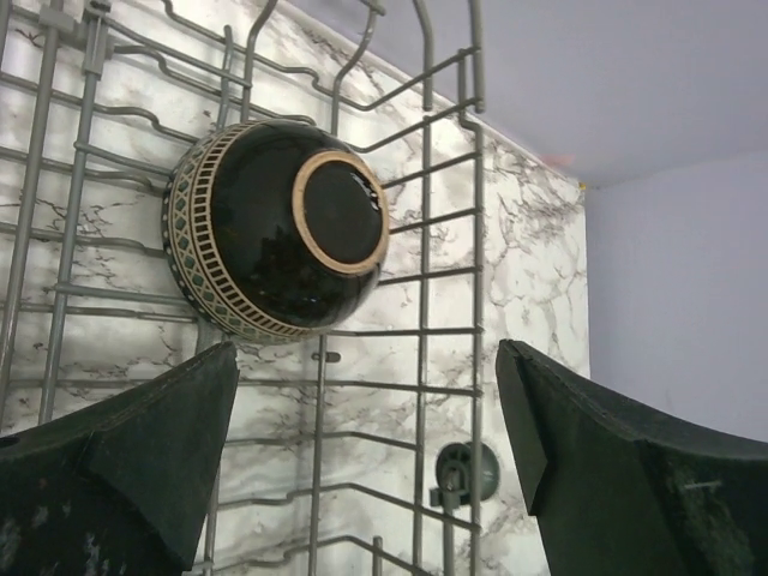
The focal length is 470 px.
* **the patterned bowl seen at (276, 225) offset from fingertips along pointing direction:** 58 millimeters.
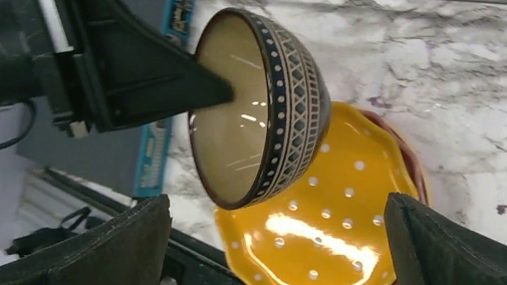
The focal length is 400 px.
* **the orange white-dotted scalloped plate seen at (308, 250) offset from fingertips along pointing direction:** 85 millimeters.
